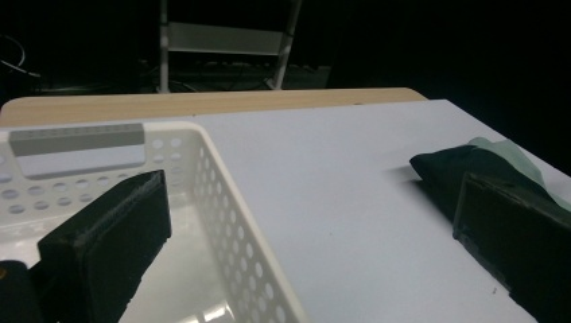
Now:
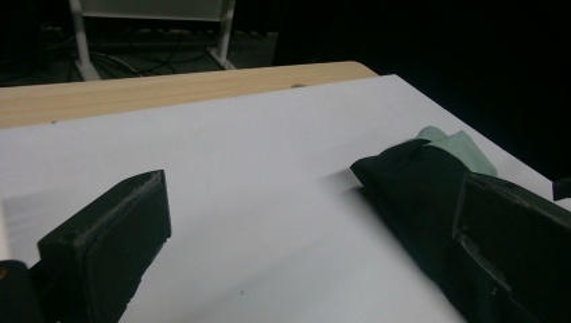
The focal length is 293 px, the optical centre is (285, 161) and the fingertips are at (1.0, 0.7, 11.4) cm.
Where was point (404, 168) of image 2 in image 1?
[456, 163]
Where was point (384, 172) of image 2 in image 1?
[439, 165]
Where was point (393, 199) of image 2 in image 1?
[447, 185]
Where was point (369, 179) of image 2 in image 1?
[426, 170]
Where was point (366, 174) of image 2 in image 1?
[424, 165]
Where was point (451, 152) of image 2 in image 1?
[498, 153]
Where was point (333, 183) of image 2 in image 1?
[393, 175]
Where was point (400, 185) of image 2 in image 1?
[453, 174]
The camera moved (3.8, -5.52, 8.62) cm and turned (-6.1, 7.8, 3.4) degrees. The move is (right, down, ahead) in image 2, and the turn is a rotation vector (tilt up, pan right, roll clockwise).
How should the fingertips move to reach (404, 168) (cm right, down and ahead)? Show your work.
In image 1: (456, 163)
Lens distortion: small
Corrected for the turn = (456, 163) rotated by (6.1, -7.8, -3.4) degrees = (406, 124)
Disparity in y = 124 − 168 = -44 px
Pixels from centre = 124 − 161 = -37 px
Depth = (focal length × move down − pixels from centre × move ahead) ÷ disparity = (293 × (-5.52) − (-37) × 8.62) ÷ (-44) = (-1617.36 − (-318.94)) ÷ (-44) = -1298.42 ÷ (-44) = 29.5 cm
Right of the camera = (x − centre x) × depth ÷ focal length = (404 − 285) × 29.5 ÷ 293 = 12.0 cm
Down from the camera = (y − centre y) × depth ÷ focal length = (168 − 161) × 29.5 ÷ 293 = 0.7 cm
Offset = (right, down, depth) − fingertips = (12.0, 0.7, 29.5) − (1.0, 0.7, 11.4) = (11.0, 0.0, 18.1) cm
Would the fingertips close on that exact spot? no
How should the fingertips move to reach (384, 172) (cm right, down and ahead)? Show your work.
In image 1: (439, 165)
Lens distortion: small
Corrected for the turn = (439, 165) rotated by (6.1, -7.8, -3.4) degrees = (391, 127)
Disparity in y = 127 − 172 = -45 px
Pixels from centre = 127 − 161 = -34 px
Depth = (focal length × move down − pixels from centre × move ahead) ÷ disparity = (293 × (-5.52) − (-34) × 8.62) ÷ (-45) = (-1617.36 − (-293.08)) ÷ (-45) = -1324.28 ÷ (-45) = 29.4 cm
Right of the camera = (x − centre x) × depth ÷ focal length = (384 − 285) × 29.4 ÷ 293 = 9.9 cm
Down from the camera = (y − centre y) × depth ÷ focal length = (172 − 161) × 29.4 ÷ 293 = 1.1 cm
Offset = (right, down, depth) − fingertips = (9.9, 1.1, 29.4) − (1.0, 0.7, 11.4) = (8.9, 0.4, 18.0) cm
Would the fingertips close on that exact spot? no
